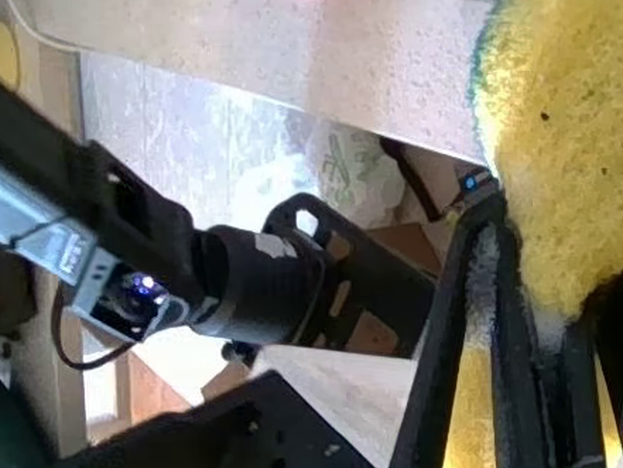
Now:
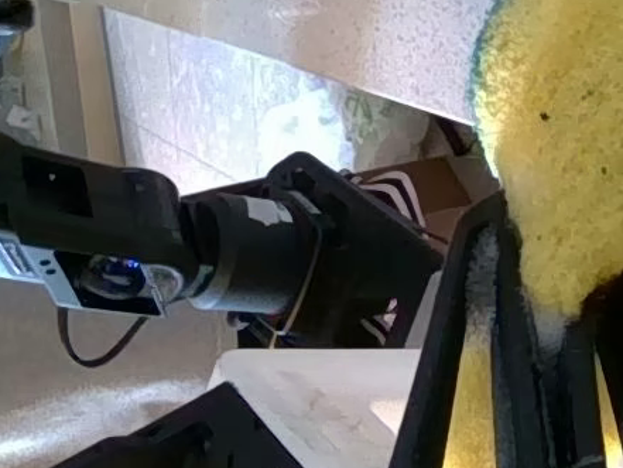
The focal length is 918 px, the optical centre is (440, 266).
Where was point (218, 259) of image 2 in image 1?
[224, 290]
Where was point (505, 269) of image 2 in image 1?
on the gripper
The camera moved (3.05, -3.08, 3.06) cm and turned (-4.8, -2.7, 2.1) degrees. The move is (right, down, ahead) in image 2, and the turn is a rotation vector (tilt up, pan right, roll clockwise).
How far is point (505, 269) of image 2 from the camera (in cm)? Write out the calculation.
In image 1: it moves with the camera, so can't triangulate
Estimated depth ≈ 11.6 cm
